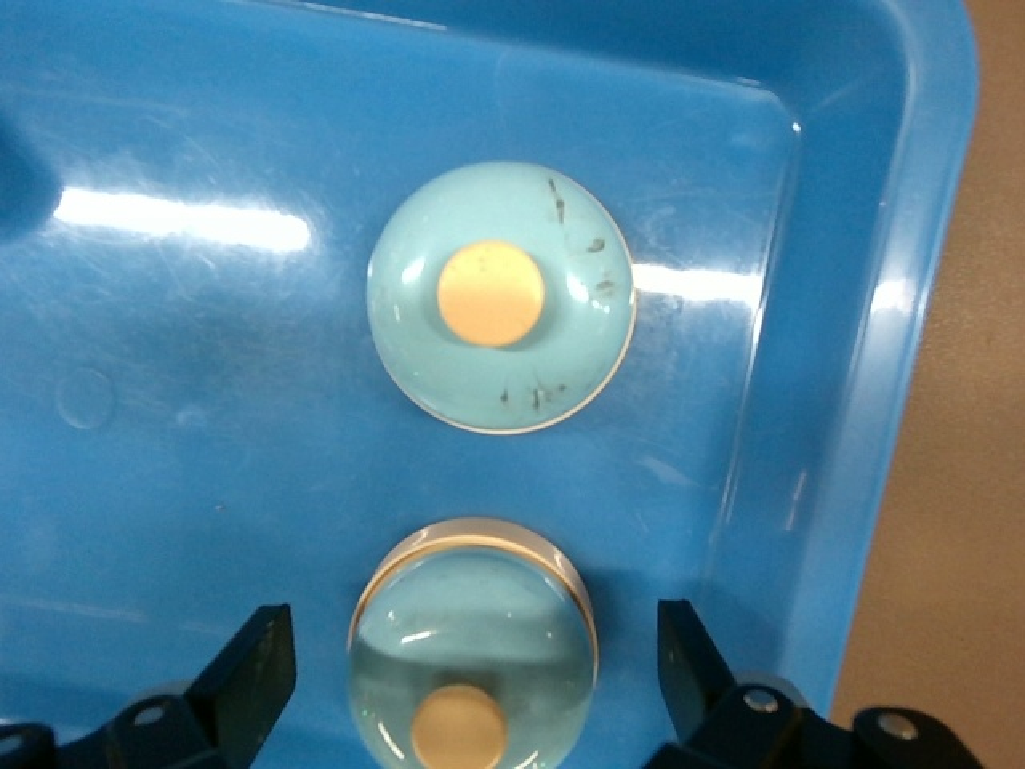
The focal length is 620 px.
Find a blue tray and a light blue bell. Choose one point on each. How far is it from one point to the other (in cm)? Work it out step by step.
Blue tray: pixel (897, 321), depth ≈ 12.8 cm
Light blue bell: pixel (500, 298), depth ≈ 11.5 cm
Gap in the image plane ≈ 8.3 cm
Depth gap = 12.8 - 11.5 = 1.3 cm
Total distance = √(gap in the image plane² + depth gap²) = √(8.3² + 1.3²) = 8.4 cm
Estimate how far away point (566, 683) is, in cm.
13.9
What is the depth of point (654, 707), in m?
0.17
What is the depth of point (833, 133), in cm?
14.1
